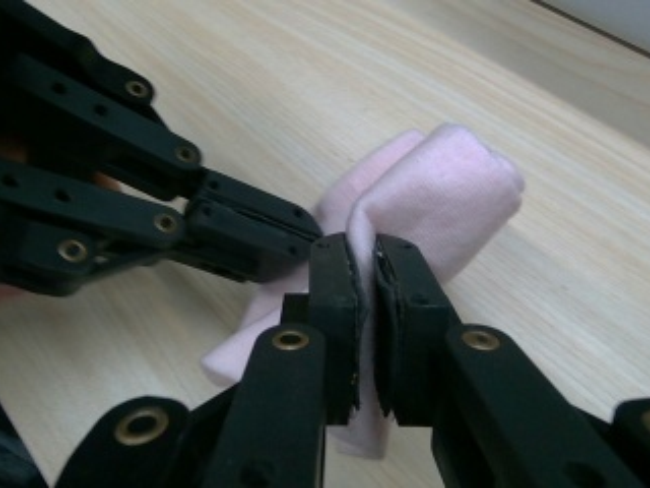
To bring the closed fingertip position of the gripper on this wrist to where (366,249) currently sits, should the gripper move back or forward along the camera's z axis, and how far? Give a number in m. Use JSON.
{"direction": "back", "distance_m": 0.025}

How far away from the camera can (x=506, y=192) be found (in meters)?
0.091

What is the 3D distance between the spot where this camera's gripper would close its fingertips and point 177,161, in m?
0.058

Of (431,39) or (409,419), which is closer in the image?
(409,419)

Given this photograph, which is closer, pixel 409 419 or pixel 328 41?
pixel 409 419

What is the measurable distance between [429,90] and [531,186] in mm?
60

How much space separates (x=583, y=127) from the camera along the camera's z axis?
17.5cm

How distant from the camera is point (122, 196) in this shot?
10.8 centimetres

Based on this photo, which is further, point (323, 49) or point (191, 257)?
point (323, 49)

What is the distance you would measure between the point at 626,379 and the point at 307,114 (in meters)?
0.151

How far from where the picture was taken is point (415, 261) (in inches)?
3.13

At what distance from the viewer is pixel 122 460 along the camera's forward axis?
48 millimetres

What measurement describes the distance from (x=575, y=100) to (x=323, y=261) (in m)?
0.155

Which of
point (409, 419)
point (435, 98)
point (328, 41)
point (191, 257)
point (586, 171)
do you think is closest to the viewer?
point (409, 419)

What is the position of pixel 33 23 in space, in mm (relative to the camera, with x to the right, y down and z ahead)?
(-74, -56, 111)

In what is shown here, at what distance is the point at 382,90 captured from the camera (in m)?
0.194

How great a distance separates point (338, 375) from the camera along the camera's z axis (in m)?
0.072

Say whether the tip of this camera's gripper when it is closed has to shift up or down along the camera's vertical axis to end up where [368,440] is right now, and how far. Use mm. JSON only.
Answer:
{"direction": "down", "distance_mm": 34}

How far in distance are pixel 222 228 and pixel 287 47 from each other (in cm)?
12.9

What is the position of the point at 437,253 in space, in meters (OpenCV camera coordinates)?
(0.024, 0.002, 0.094)

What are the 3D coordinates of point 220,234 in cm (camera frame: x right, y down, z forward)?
(-2.8, -0.2, 11.9)

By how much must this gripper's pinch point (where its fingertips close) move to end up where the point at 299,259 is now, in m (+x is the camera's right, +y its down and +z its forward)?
(-0.015, -0.002, 0.010)

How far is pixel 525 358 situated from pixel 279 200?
0.087 metres

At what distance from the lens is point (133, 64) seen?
0.710 feet

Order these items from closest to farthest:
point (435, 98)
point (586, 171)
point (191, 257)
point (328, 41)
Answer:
1. point (191, 257)
2. point (586, 171)
3. point (435, 98)
4. point (328, 41)

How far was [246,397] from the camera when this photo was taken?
0.180ft

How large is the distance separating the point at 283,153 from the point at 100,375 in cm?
10.8
